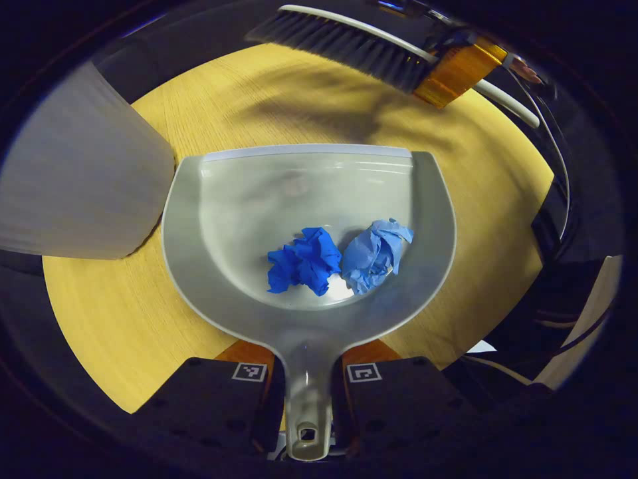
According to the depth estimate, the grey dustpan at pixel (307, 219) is 14.0cm from the camera.
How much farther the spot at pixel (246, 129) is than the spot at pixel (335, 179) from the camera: 2.3cm.
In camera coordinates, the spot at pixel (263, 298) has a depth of 13.2cm.
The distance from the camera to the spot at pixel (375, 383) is 6.1cm.
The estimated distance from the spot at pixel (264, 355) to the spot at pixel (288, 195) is 11.3cm.
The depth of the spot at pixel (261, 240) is 13.8cm.
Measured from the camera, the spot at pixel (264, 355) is 8.8cm away.
